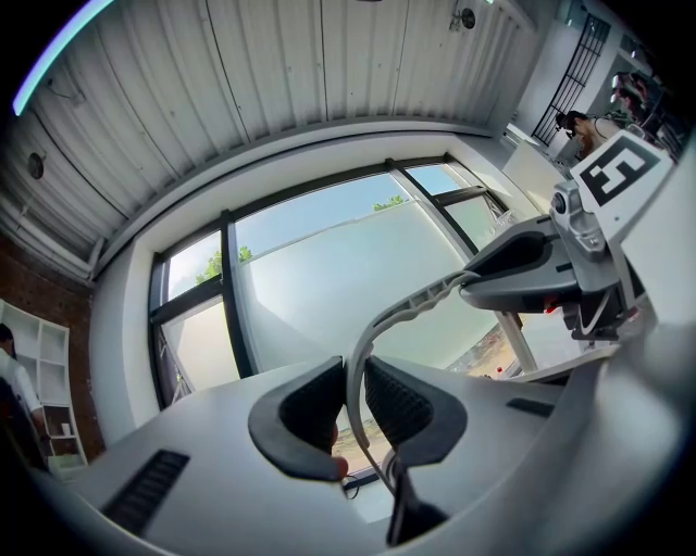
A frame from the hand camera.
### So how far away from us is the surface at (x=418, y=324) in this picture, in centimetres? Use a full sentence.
The distance from the camera to the surface at (x=418, y=324) is 96.3 centimetres.

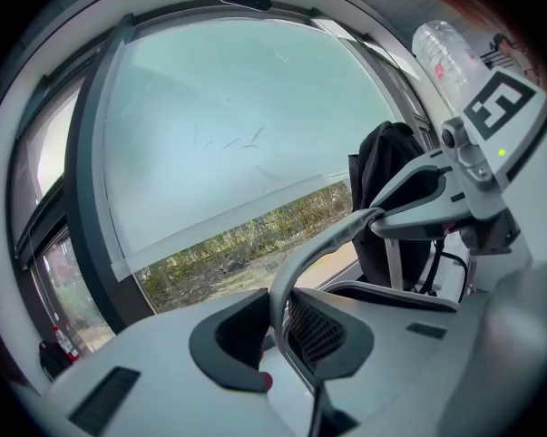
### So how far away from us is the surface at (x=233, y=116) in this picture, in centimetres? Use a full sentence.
The distance from the camera to the surface at (x=233, y=116) is 36.4 centimetres.

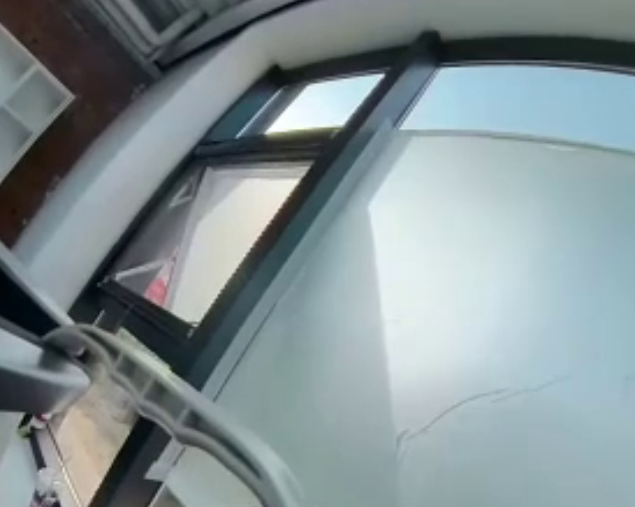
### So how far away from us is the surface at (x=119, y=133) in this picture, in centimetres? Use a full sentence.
The distance from the camera to the surface at (x=119, y=133) is 182.2 centimetres.

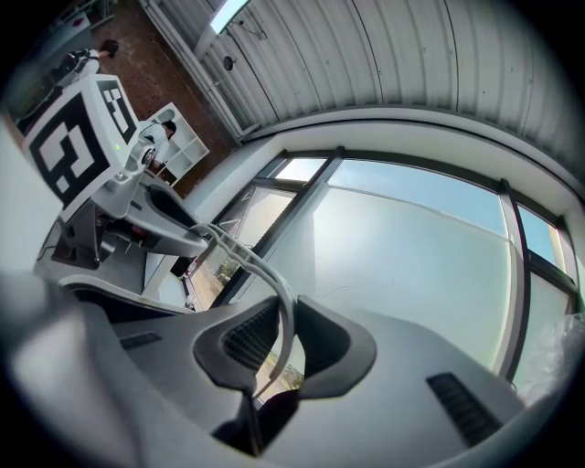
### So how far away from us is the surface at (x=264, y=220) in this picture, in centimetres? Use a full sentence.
The distance from the camera to the surface at (x=264, y=220) is 139.9 centimetres.

